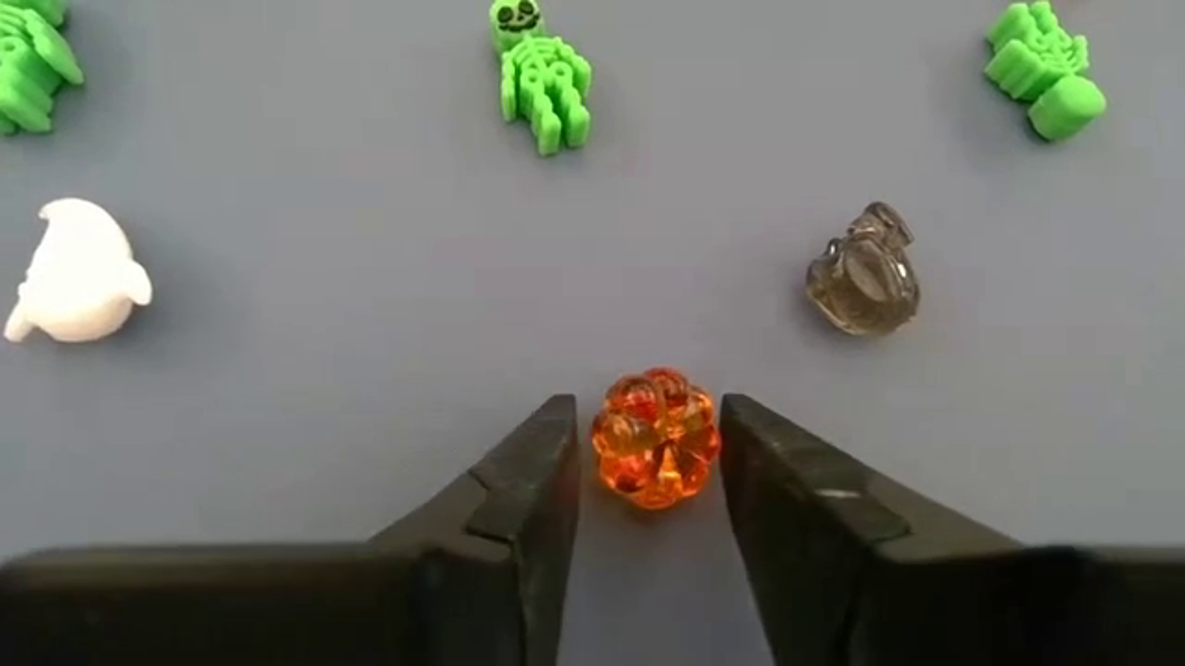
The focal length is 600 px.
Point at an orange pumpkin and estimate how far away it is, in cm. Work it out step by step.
Location: (652, 439)
Opposite edges: (643, 372), (667, 507)
Size in pixels = sqrt((667 - 643)^2 + (507 - 372)^2) = 137 px
True size: about 2.3 cm
Distance from the camera = focal length * true size / size in pixels = 600 * 2.3 / 137 = 10.1 cm
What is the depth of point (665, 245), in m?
0.124
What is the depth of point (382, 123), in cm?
12.6
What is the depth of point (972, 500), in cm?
11.4
